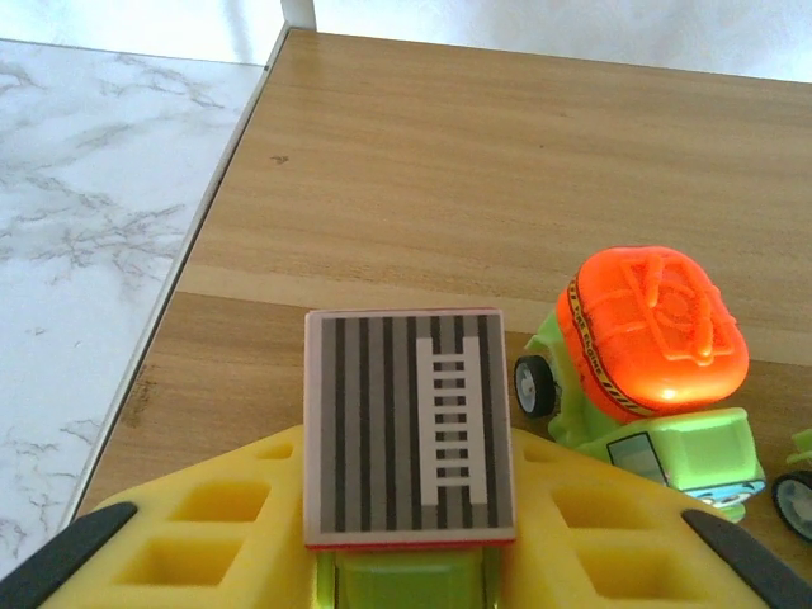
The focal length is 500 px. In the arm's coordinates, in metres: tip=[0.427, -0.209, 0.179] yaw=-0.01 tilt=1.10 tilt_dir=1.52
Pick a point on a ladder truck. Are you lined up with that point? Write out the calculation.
Ladder truck: pixel (409, 425)
Spot straight below the gripper: (409, 457)
Error right in the image ≈ -0.002 m
Error up in the image ≈ -0.005 m (as if seen from straight overhead; perspective puts the point's pixel above the landing spot)
Image right, in the arm's axes = (cos(yaw), sin(yaw)) = (cos(-0.01), sin(-0.01)) = (1.000, -0.010)
Image up, in the arm's axes = (-sin(yaw), cos(yaw)) = (0.010, 1.000)
Move = error right × image right + error up × image up = -0.002 × (1.000, -0.010) + (-0.005) × (0.010, 1.000) = (-0.002, -0.005) m
Target = tip + move = (0.427, -0.209) + (-0.002, -0.005) = (0.425, -0.214) m
Length of the move = √((-0.002)² + (-0.005)²) = 0.005 m
Lined up (within 0.02 m)? 0.005 < 0.02, so yes
